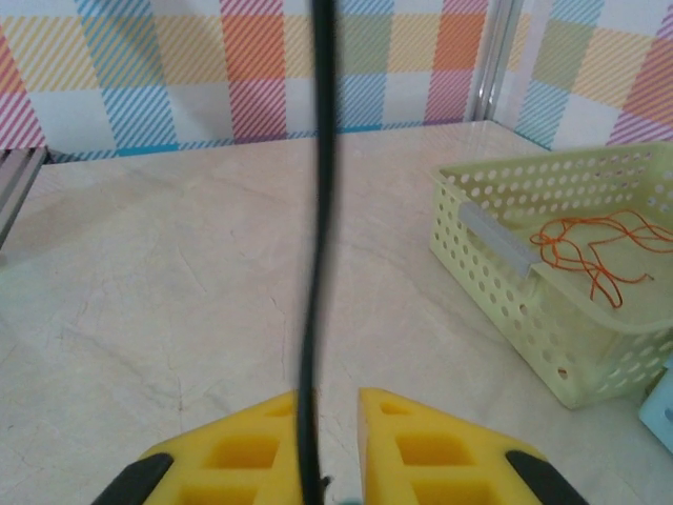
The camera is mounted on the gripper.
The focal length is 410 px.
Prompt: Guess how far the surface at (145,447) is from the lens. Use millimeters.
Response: 236 millimeters

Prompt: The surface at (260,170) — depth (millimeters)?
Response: 536 millimeters

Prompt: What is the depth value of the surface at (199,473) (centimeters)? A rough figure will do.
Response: 6 centimeters

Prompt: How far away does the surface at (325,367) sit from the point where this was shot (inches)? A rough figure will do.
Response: 11 inches

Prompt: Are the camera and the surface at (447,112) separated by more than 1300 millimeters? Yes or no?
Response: No

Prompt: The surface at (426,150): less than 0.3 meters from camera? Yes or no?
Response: No

